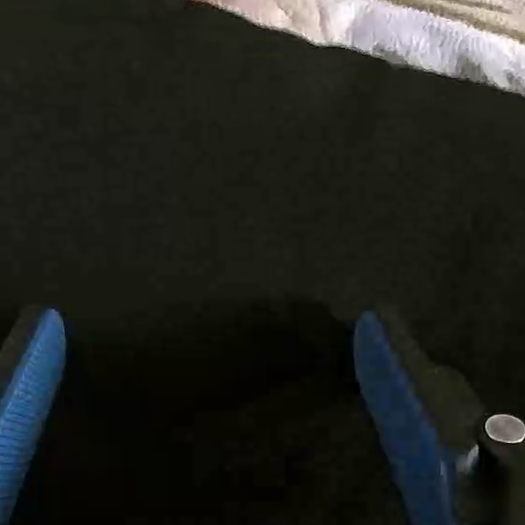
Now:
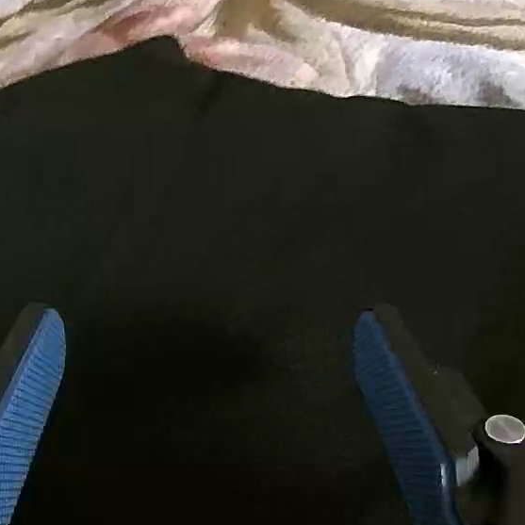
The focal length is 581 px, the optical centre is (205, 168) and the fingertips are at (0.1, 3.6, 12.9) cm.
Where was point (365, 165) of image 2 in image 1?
[337, 114]
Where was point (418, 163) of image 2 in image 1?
[396, 125]
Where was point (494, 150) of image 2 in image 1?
[471, 124]
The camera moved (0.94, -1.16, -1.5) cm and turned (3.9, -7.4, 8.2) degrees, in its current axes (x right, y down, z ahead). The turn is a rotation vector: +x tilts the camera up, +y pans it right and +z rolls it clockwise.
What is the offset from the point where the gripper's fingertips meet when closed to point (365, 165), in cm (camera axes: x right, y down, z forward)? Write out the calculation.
Same point in image 1: (337, 114)
Lens distortion: small
Without the rotation = (337, 114) rotated by (-3.9, 7.4, -8.2) degrees = (411, 128)
Parallax in x = 411 − 365 = 46 px
Pixels from centre = 411 − 205 = 206 px
Depth = (focal length × move right − pixels from centre × move ahead) ÷ parallax = (581 × 0.94 − 206 × (-1.5)) ÷ 46 = (546.14 − (-309)) ÷ 46 = 855.14 ÷ 46 = 18.6 cm
Right of the camera = (x − centre x) × depth ÷ focal length = (365 − 205) × 18.6 ÷ 581 = 5.1 cm
Down from the camera = (y − centre y) × depth ÷ focal length = (165 − 168) × 18.6 ÷ 581 = -0.1 cm
Offset = (right, down, depth) − fingertips = (5.1, -0.1, 18.6) − (0.1, 3.6, 12.9) = (5.0, -3.7, 5.7) cm
Between the fingers? no
